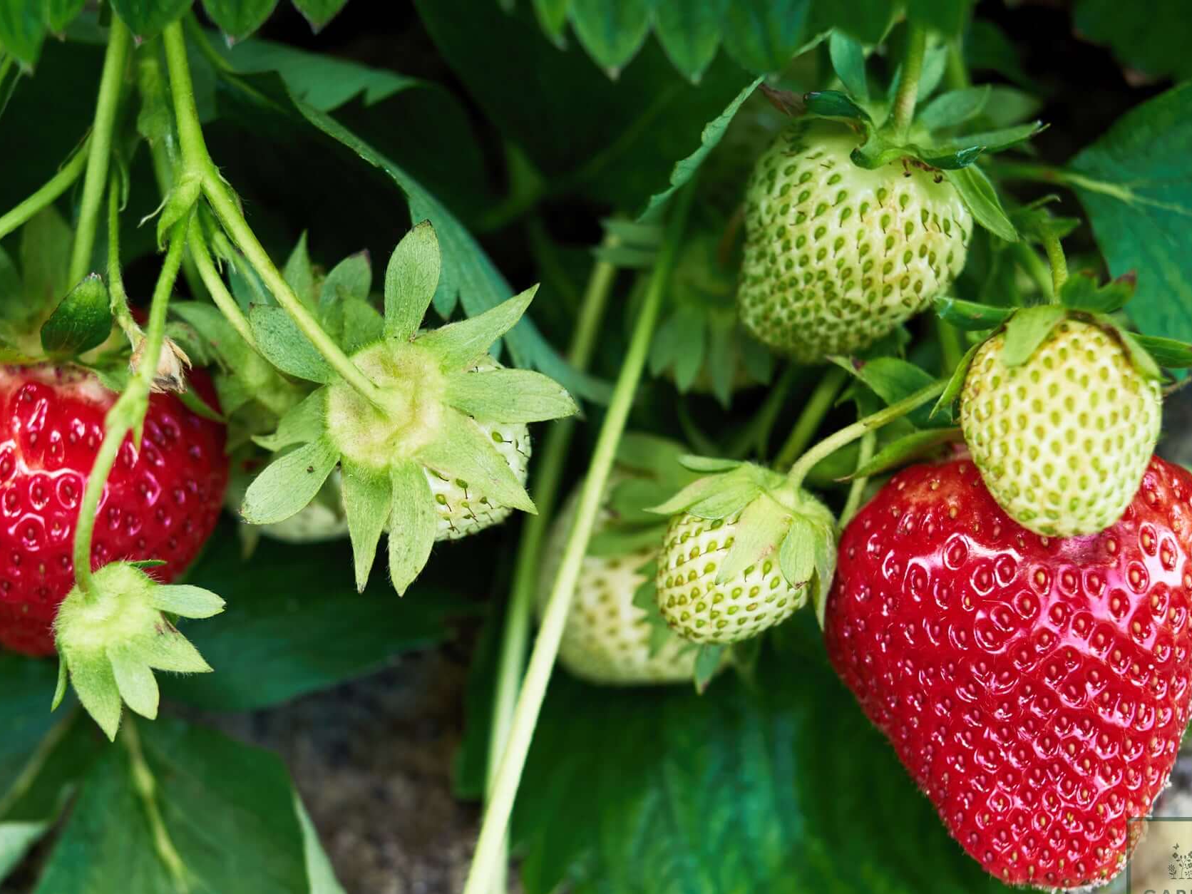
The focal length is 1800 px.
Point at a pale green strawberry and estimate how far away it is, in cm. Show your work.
Pixel: (843, 244)
Endpoints: (741, 315), (940, 175)
Span in pixels = sqrt((940 - 741)**2 + (315 - 175)**2) = 243 px
Physical span ~ 2.5 cm
Depth = focal length * physical span / span in pixels = 1800 * 2.5 / 243 = 18.5 cm
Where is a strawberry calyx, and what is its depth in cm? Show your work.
Pixel: (411, 422)
Endpoints: (354, 576), (531, 288)
Span in pixels = sqrt((531 - 354)**2 + (576 - 288)**2) = 338 px
Physical span ~ 3.2 cm
Depth = focal length * physical span / span in pixels = 1800 * 3.2 / 338 = 17.0 cm
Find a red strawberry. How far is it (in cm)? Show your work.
Pixel: (1034, 659)
Endpoints: (906, 470), (1137, 813)
Span in pixels = sqrt((1137 - 906)**2 + (813 - 470)**2) = 414 px
Physical span ~ 4.0 cm
Depth = focal length * physical span / span in pixels = 1800 * 4.0 / 414 = 17.4 cm
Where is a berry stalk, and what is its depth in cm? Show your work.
Pixel: (239, 224)
Endpoints: (162, 36), (381, 409)
Span in pixels = sqrt((381 - 162)**2 + (409 - 36)**2) = 433 px
Physical span ~ 4.0 cm
Depth = focal length * physical span / span in pixels = 1800 * 4.0 / 433 = 16.6 cm
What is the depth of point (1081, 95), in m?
0.247
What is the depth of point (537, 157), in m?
0.243
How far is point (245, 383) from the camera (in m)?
0.180
